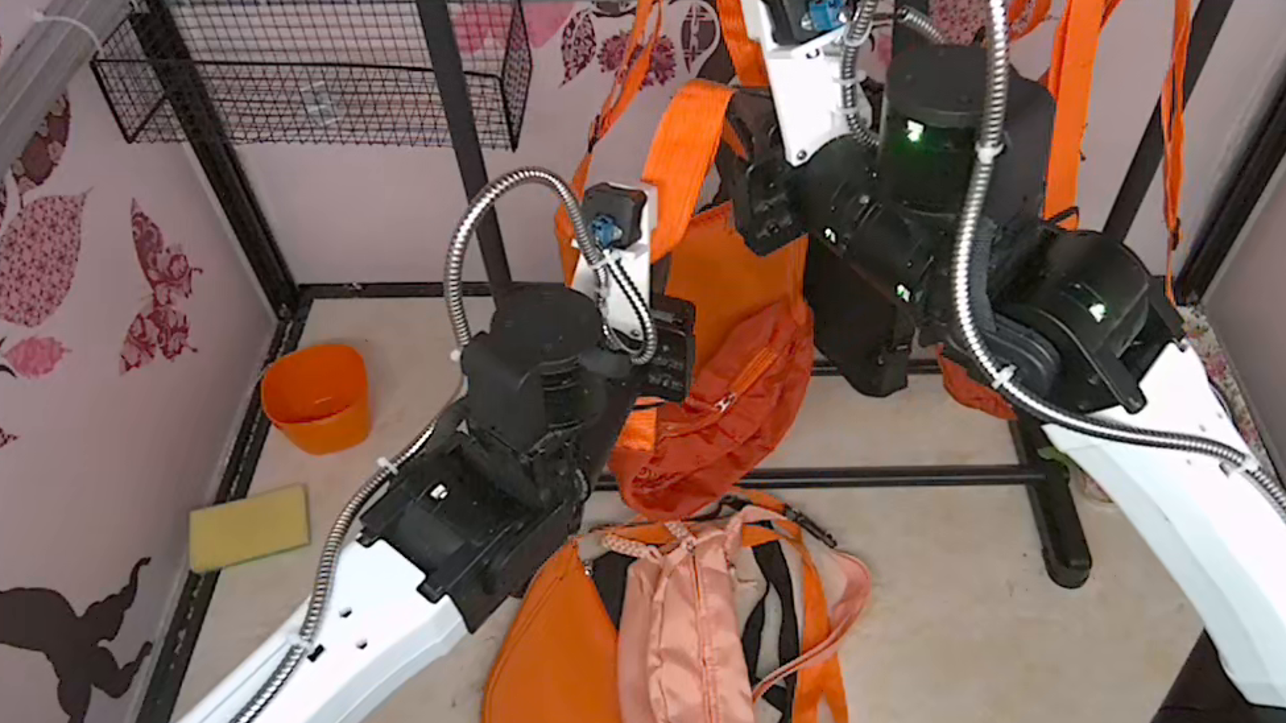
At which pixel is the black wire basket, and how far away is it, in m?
(442, 65), 0.716 m
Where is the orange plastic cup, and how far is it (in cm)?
(306, 388), 112.6 cm
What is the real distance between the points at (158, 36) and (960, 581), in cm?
96.4
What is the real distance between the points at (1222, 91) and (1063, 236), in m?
0.810
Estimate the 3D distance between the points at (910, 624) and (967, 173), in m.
0.637
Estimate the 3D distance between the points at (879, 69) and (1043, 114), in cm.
73.1
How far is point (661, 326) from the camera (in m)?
0.581
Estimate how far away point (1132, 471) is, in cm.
43.1
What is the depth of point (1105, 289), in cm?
42.4
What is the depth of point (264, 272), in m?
1.189
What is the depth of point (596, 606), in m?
0.925
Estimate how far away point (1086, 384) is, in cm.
41.2
